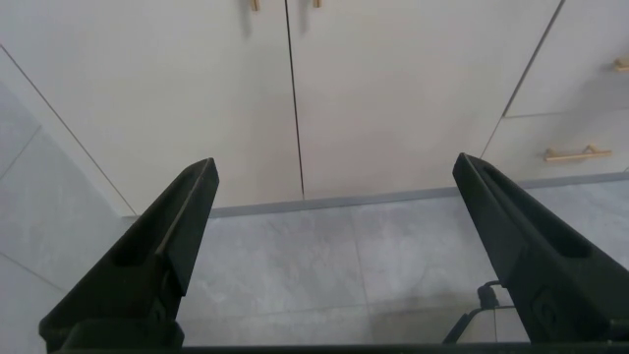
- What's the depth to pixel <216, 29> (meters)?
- 0.457 m
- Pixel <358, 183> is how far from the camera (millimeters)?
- 768 mm
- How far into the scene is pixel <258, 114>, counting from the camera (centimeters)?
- 58.2 cm
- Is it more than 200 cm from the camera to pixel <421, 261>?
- No
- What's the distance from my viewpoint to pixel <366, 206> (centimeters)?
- 92.8 cm
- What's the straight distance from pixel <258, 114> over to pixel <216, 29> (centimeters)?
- 16.5 cm
